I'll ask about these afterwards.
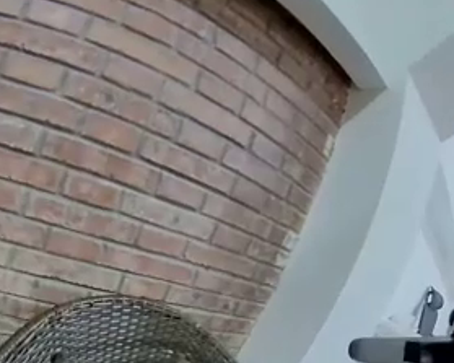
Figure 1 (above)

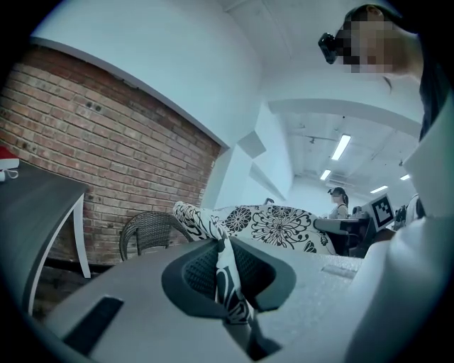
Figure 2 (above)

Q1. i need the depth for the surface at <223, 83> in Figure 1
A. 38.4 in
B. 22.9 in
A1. B

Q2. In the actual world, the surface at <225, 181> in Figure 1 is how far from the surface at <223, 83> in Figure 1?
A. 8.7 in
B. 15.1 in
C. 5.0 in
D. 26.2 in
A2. A

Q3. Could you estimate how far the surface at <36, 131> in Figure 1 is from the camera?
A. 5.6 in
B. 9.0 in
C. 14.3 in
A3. C

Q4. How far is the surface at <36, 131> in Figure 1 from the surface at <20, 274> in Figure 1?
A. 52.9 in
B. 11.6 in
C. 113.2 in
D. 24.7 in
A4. B

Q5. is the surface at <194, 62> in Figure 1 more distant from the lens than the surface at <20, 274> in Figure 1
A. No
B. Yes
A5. B

